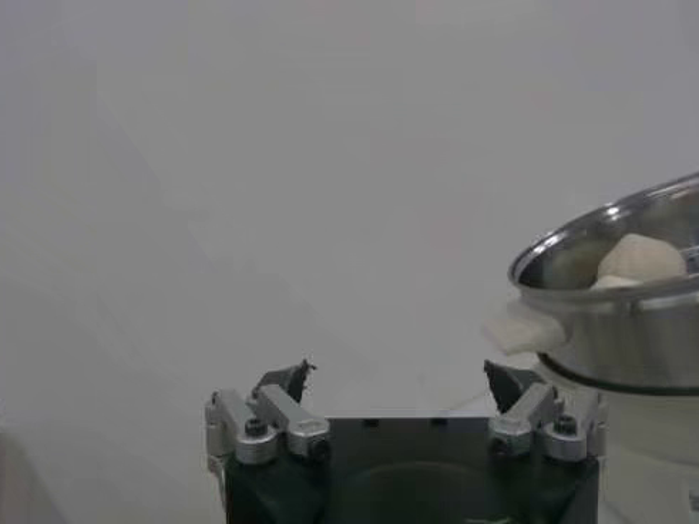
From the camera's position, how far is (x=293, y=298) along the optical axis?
2.192ft

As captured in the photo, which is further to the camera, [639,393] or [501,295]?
[501,295]

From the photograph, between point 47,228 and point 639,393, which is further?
point 47,228

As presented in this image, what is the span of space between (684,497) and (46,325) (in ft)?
2.40

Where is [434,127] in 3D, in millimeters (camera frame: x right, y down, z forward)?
(119, -186, 645)

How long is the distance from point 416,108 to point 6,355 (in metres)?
0.66

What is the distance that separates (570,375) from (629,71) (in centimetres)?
52.4

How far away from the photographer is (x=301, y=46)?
2.039ft

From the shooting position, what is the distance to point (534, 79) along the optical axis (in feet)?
2.10

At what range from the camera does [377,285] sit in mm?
673

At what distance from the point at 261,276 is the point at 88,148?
0.28 m

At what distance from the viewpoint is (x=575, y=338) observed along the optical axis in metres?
0.32

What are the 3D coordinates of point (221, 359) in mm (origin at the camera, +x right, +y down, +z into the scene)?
(-181, 139, 675)

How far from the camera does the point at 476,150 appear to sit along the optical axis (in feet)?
2.14

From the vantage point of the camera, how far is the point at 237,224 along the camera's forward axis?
2.131 feet

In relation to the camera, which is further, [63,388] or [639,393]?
[63,388]

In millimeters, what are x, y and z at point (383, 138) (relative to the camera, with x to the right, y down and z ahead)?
(48, -169, 644)

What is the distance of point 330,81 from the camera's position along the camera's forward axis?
2.067 ft

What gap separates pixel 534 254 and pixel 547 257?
0.057 feet

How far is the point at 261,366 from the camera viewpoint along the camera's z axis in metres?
0.68

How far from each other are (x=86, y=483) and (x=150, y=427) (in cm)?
12.7
